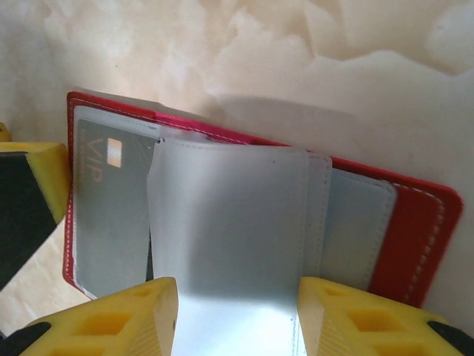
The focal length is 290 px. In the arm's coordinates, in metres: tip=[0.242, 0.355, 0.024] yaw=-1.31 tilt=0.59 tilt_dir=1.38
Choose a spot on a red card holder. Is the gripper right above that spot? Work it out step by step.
Red card holder: at (418, 237)
Spot straight below the gripper: (246, 284)
Error right in the image ≈ 0.048 m
Error up in the image ≈ 0.024 m
Image right, in the arm's axes = (cos(yaw), sin(yaw)) = (cos(-1.31), sin(-1.31)) = (0.258, -0.966)
Image up, in the arm's axes = (-sin(yaw), cos(yaw)) = (0.966, 0.258)
Move = error right × image right + error up × image up = 0.048 × (0.258, -0.966) + 0.024 × (0.966, 0.258) = (0.036, -0.040) m
New position = tip + move = (0.242, 0.355) + (0.036, -0.040) = (0.278, 0.315) m
Length of the move = √(0.036² + (-0.040)²) = 0.054 m
Lined up (within 0.02 m)? 0.054 ≥ 0.02, so no
